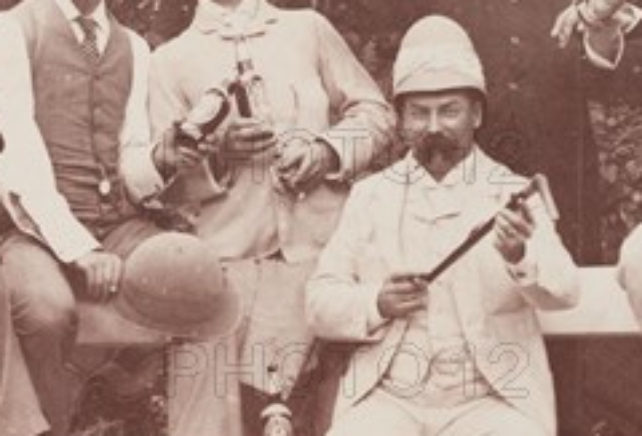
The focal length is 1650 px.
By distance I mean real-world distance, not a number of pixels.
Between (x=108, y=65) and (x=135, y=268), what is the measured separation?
1.55ft

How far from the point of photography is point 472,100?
3438 mm

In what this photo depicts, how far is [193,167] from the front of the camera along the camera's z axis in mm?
3620

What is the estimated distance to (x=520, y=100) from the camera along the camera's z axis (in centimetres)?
361

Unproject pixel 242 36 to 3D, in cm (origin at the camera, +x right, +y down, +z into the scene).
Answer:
(-17, -40, 369)

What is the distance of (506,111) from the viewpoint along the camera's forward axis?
3602 millimetres

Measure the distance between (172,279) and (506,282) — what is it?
0.70m

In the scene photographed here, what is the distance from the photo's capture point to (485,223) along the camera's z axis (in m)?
3.32

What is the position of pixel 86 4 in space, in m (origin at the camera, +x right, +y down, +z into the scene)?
(-0.51, -0.47, 3.66)

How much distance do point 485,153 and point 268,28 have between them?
0.56m

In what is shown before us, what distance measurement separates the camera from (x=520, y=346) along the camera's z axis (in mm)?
3382

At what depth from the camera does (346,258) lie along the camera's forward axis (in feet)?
11.4

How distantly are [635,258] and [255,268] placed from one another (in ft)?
2.68

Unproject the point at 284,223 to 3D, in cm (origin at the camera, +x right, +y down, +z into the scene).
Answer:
(-8, 1, 364)

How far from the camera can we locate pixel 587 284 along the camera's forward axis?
141 inches

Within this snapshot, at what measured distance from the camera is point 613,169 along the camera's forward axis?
12.6 ft

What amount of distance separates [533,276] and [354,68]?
0.75 m

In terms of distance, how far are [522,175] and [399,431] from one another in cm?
65
